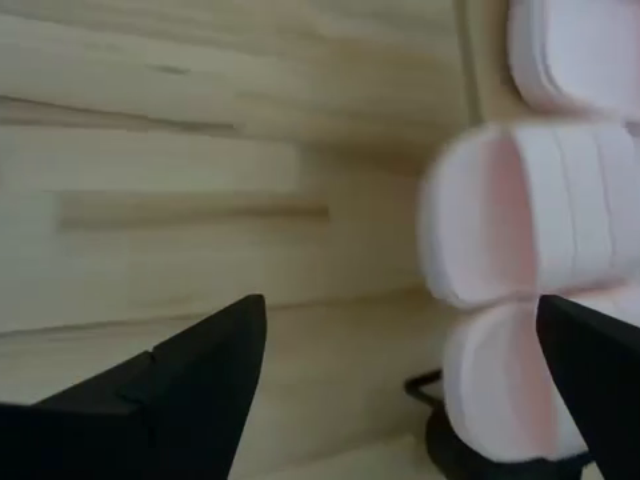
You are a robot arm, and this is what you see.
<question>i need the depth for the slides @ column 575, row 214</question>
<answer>21.5 cm, roughly.</answer>
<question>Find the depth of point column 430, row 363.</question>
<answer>Roughly 42.4 cm.</answer>
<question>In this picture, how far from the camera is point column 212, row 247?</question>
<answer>The depth is 35.0 cm.</answer>
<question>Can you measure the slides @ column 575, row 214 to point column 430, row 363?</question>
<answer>The distance is about 25.1 cm.</answer>
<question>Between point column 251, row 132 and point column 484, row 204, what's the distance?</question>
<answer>roughly 21.4 cm</answer>
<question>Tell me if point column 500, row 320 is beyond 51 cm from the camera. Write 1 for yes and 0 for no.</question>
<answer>0</answer>
